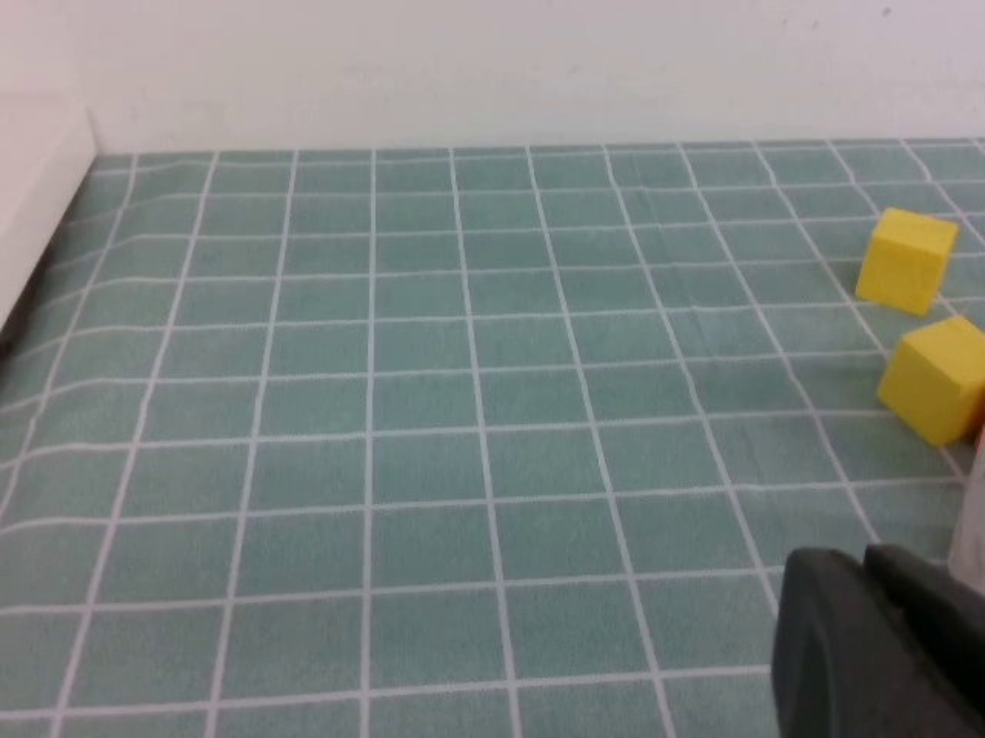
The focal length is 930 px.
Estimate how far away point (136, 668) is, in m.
0.320
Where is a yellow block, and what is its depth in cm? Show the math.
Location: (911, 245)
Edges: (890, 305), (921, 215)
Span in the image = sqrt((921 - 890)**2 + (305 - 215)**2) = 95 px
Real span ~ 4.8 cm
Distance from the camera = focal length * real span / span in the image = 930 * 4.8 / 95 = 47.0 cm
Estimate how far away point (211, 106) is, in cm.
59.7
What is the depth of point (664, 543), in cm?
36.5
